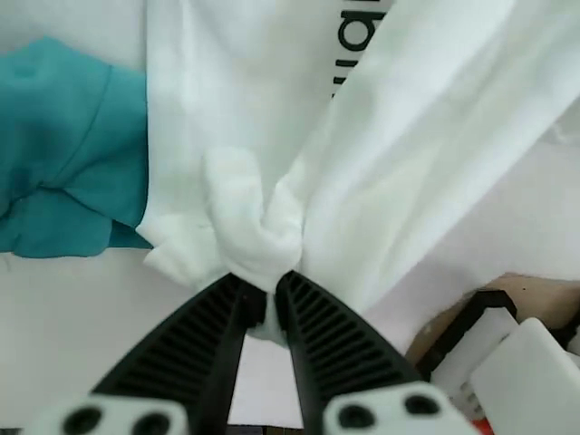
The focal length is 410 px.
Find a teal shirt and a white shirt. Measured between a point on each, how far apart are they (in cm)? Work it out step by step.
Teal shirt: at (63, 163), depth ≈ 14.6 cm
White shirt: at (255, 236), depth ≈ 13.1 cm
Difference across the image ≈ 7.4 cm
Depth difference = 14.6 - 13.1 = 1.5 cm
Distance = √(difference across the image² + depth difference²) = √(7.4² + 1.5²) = 7.6 cm
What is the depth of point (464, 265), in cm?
18.6
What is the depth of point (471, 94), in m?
0.144
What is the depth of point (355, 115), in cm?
13.8
